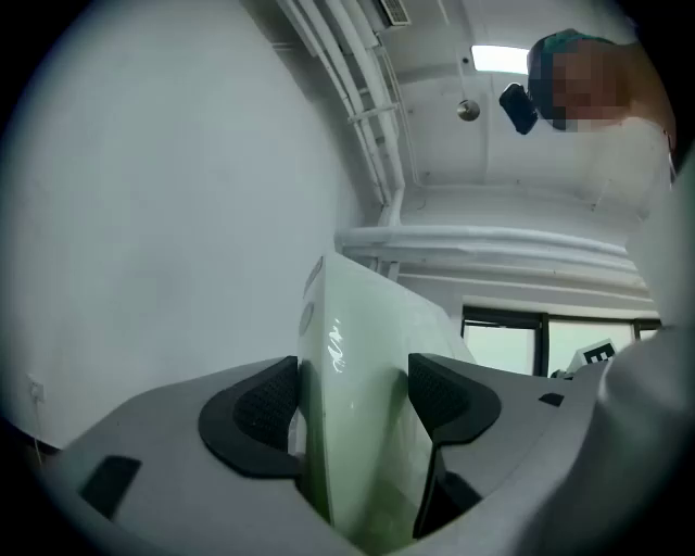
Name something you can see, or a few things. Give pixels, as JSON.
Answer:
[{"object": "panel", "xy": [349, 342]}]

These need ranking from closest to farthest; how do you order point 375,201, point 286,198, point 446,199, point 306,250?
point 286,198 → point 306,250 → point 446,199 → point 375,201

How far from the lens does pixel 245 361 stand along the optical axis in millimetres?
798

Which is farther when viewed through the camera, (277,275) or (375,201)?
(375,201)

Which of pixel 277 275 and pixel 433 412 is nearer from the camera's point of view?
pixel 433 412

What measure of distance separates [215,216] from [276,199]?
368mm

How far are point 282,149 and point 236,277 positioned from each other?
81.1 cm

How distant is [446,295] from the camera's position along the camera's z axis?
1.27 m

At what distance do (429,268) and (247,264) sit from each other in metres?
1.44

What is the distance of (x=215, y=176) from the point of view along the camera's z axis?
1.808 ft

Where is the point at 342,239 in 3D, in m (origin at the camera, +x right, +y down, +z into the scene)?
(-0.061, -0.330, 1.385)

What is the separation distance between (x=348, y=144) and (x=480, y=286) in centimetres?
180.4

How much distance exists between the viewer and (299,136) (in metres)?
0.89

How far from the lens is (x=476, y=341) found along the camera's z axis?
1.24m

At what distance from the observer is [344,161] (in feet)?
4.48

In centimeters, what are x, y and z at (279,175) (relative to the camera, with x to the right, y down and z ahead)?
(-42.0, -61.4, 84.6)

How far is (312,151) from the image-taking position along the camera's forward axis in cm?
101.9

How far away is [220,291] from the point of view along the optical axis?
67.1cm
